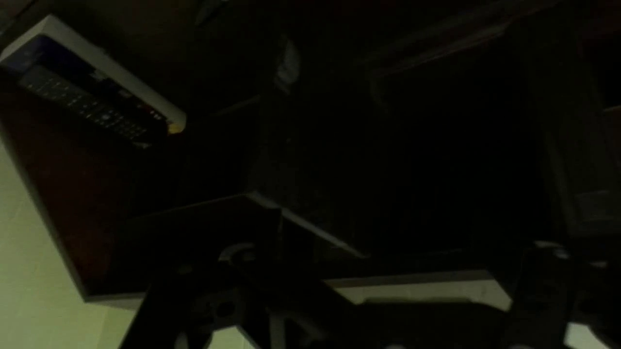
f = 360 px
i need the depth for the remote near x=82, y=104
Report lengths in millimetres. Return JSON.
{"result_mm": 441}
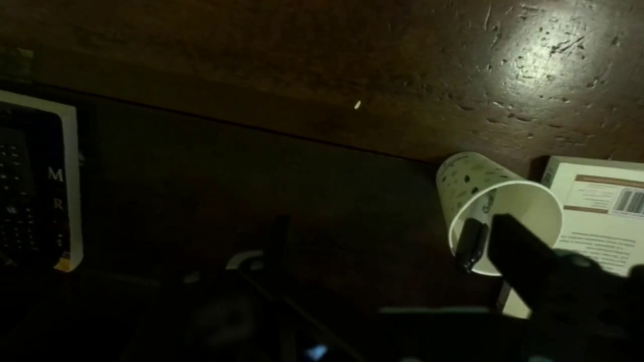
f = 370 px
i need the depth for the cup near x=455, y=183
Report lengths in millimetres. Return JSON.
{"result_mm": 338}
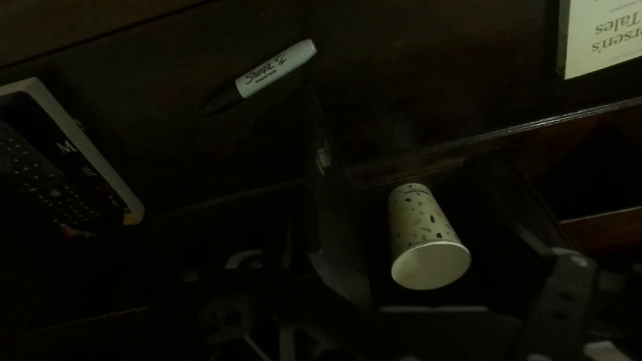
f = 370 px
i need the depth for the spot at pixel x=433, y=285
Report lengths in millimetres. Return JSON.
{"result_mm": 424}
